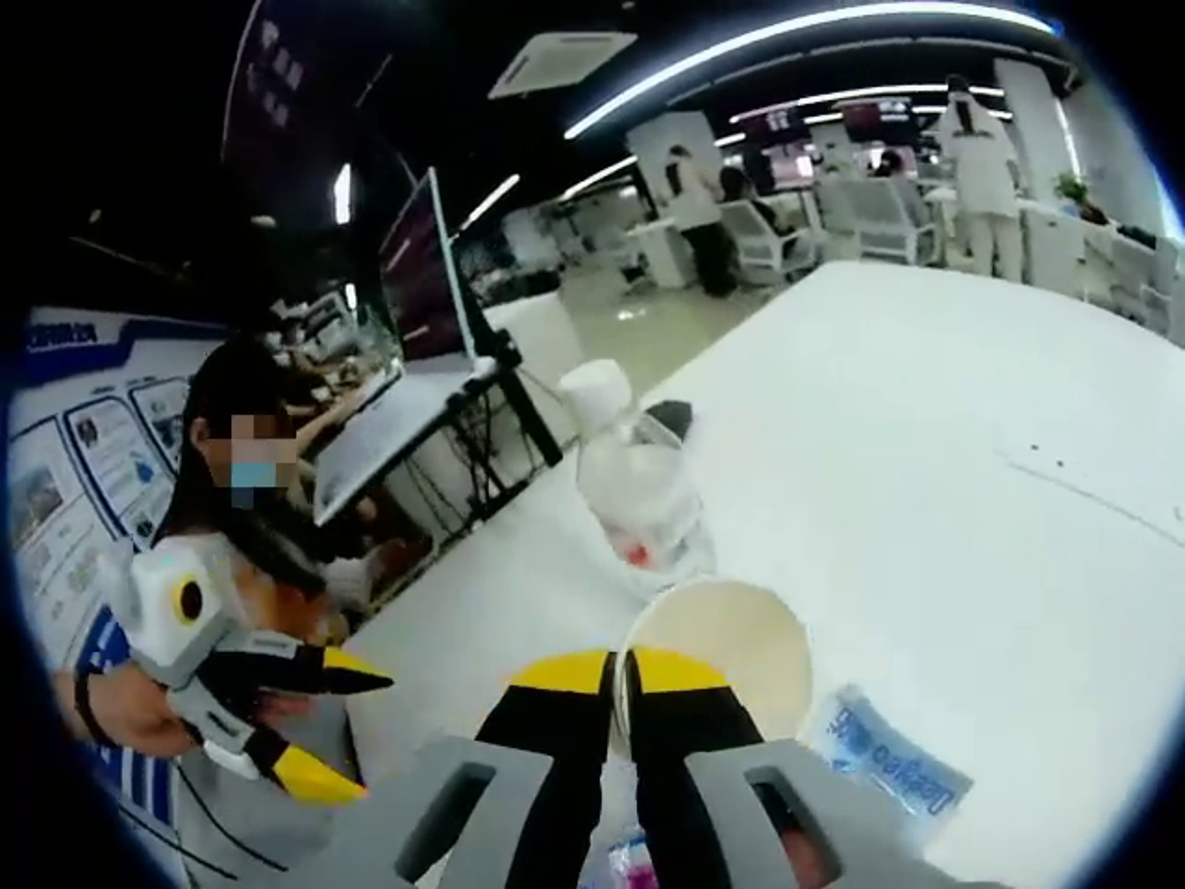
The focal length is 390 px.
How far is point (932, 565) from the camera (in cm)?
19.4
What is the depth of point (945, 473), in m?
0.24
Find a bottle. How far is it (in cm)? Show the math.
Location: (636, 478)
Opposite edges: (578, 490), (686, 455)
Size in pixels = √((686 − 578)² + (490 − 455)²) = 114 px
Real size ≈ 5.9 cm
Depth = focal length × real size / size in pixels = 390 × 5.9 / 114 = 20.2 cm
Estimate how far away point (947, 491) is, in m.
0.23
